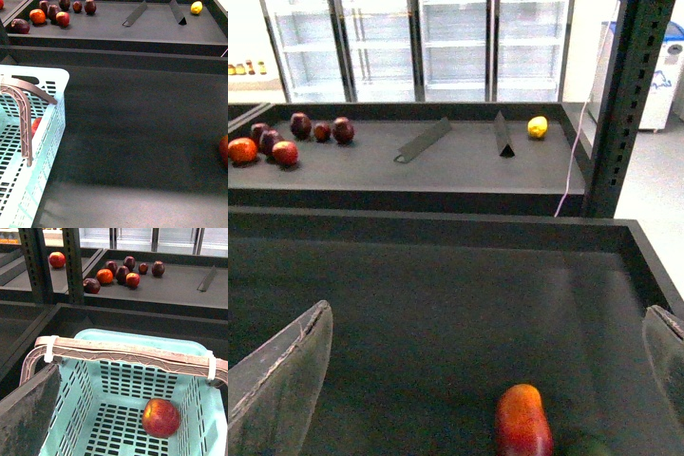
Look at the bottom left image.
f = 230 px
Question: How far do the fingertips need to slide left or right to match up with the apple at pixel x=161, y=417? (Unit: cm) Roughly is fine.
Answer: 6 cm to the right

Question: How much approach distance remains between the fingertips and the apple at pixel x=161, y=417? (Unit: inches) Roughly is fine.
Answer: 10 in

